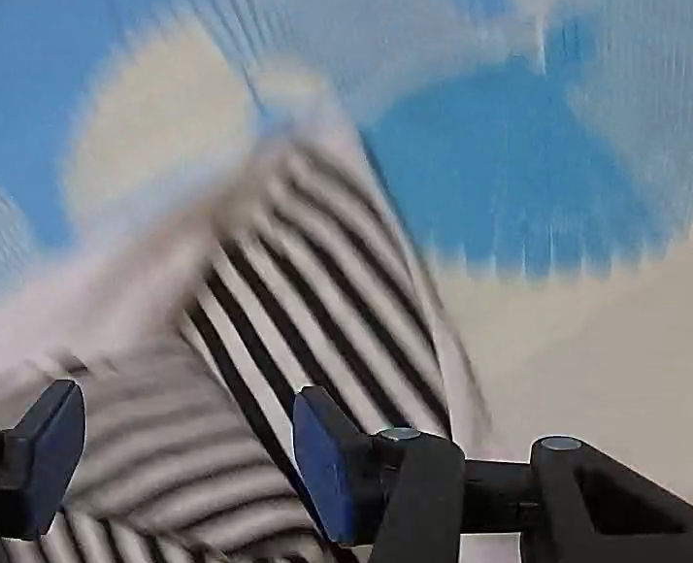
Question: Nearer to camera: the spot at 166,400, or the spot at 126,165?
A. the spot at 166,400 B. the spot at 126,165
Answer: A.

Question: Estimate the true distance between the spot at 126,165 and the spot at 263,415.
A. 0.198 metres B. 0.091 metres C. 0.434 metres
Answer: A.

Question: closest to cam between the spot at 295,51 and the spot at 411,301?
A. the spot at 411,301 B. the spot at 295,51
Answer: A.

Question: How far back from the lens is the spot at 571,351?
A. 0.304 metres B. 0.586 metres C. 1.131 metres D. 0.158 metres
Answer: A.

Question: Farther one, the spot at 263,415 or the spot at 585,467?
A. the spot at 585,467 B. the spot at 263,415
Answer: B.

